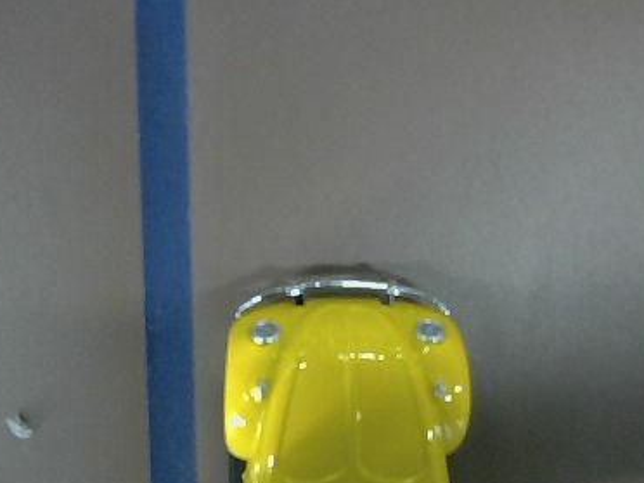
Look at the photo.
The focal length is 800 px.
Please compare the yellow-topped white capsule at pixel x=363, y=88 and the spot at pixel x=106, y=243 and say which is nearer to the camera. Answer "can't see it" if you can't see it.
can't see it
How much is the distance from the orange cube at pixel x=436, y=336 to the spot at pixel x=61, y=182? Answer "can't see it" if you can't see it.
can't see it
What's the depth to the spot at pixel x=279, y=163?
The distance between the lens and the spot at pixel x=279, y=163 is 167 mm.
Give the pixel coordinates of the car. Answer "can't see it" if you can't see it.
x=350, y=449
